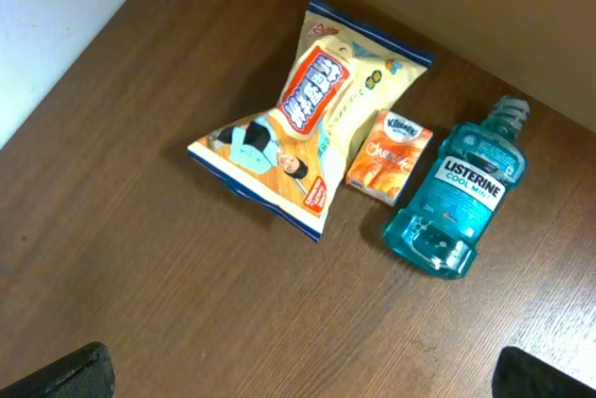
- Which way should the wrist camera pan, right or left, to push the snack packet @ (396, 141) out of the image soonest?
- left
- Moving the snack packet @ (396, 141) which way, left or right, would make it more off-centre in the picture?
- right
